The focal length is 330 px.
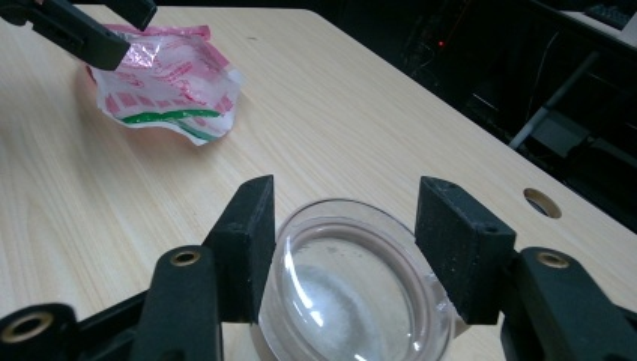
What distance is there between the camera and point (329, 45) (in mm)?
560

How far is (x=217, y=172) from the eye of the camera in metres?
0.282

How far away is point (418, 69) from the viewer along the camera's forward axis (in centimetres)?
190.6

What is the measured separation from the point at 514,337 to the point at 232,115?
29.6 cm

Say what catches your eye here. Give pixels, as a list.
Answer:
- jar (353, 294)

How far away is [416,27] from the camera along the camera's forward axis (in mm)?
1577

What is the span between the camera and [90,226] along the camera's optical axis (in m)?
0.216

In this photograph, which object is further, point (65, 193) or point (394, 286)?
point (65, 193)

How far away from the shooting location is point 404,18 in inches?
56.69

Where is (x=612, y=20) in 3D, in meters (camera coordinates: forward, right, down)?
(1.045, 0.945, -0.513)

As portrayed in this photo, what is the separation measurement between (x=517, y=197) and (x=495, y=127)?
5.505ft

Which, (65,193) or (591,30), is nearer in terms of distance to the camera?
(65,193)

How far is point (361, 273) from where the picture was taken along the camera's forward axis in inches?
6.06

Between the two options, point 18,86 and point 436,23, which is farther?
point 436,23

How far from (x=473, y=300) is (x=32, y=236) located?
24.7cm

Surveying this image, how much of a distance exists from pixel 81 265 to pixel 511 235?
22.9cm

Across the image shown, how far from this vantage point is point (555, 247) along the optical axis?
13.67 inches

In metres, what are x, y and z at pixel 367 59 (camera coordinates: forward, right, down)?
(0.566, 0.086, -0.210)
